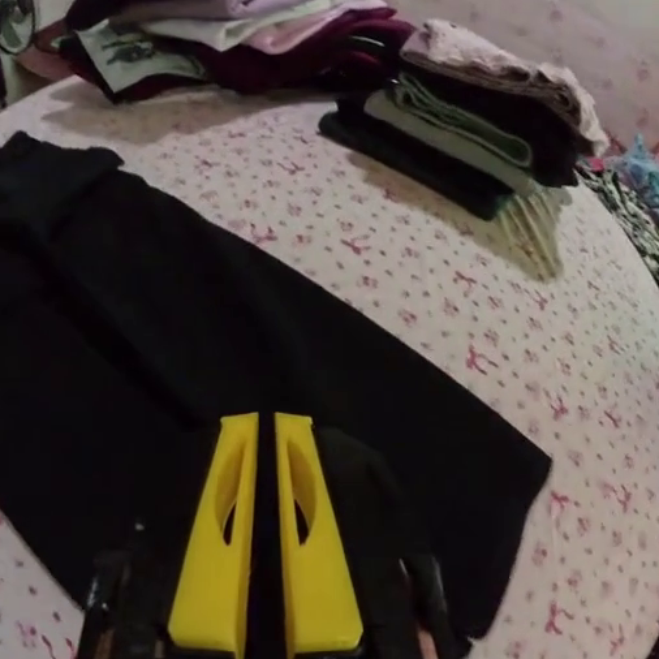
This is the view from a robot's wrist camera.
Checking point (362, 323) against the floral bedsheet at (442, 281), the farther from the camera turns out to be the floral bedsheet at (442, 281).
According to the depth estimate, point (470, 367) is 12.1 inches from the camera.
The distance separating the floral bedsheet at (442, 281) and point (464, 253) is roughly 2.6 inches.
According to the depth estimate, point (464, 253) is 15.7 inches from the camera.
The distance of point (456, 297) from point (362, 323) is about 4.6 inches.
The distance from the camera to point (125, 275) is 11.2 inches.
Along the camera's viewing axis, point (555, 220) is 20.5 inches out.
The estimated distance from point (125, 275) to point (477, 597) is 14.7 inches.
